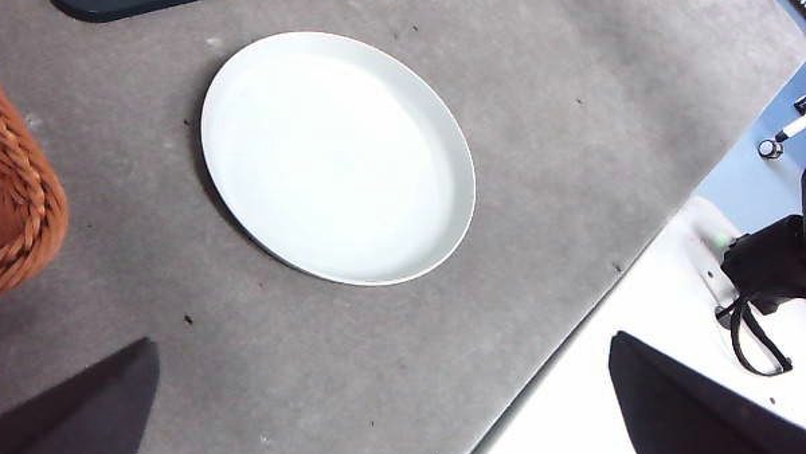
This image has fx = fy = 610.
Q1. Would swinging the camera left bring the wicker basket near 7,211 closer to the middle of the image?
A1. Yes.

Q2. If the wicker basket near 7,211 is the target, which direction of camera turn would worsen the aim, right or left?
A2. Right.

